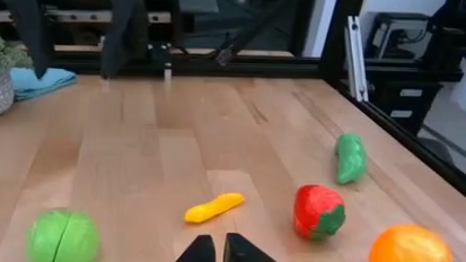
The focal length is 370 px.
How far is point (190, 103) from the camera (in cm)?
55.8
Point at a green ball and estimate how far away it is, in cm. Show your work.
Pixel: (64, 233)
Opposite edges: (28, 240), (98, 246)
Size in the image = √((98 - 28)² + (246 - 240)²) = 70 px
Actual size ≈ 4.9 cm
Depth = focal length × actual size / size in the image = 370 × 4.9 / 70 = 25.9 cm
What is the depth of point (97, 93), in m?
0.569
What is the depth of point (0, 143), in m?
0.426
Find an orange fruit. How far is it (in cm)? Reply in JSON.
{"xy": [411, 258], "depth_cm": 25.7}
